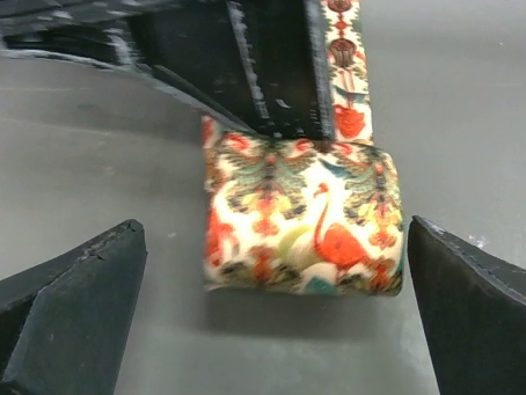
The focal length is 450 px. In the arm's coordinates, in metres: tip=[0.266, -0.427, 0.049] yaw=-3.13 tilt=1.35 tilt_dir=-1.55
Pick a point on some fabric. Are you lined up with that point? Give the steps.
Fabric: pixel (305, 214)
Going straight down, the gripper lands at: (274, 230)
Offset right in the image ≈ 0.009 m
Offset up in the image ≈ -0.002 m
Image right, in the arm's axes = (cos(yaw), sin(yaw)) = (cos(-3.13), sin(-3.13)) = (-1.000, -0.012)
Image up, in the arm's axes = (-sin(yaw), cos(yaw)) = (0.012, -1.000)
Move = offset right × image right + offset up × image up = 0.009 × (-1.000, -0.012) + (-0.002) × (0.012, -1.000) = (-0.009, 0.002) m
Goal = tip + move = (0.266, -0.427) + (-0.009, 0.002) = (0.257, -0.425) m
Distance to move = √((-0.009)² + 0.002²) = 0.009 m
Lined up (within 0.02 m)? 0.009 < 0.02, so yes
